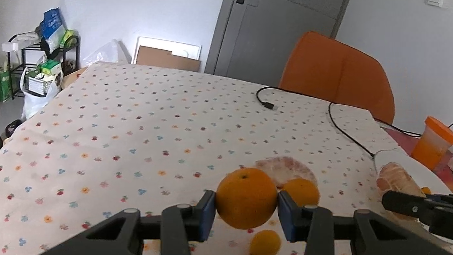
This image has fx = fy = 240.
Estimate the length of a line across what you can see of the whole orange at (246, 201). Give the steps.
True size ~ 3.8 cm
Opposite edges: (246, 168), (246, 229)
Size in the image = 229 - 168 = 61 px
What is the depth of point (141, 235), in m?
0.086
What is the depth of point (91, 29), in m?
1.300
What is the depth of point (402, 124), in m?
1.029
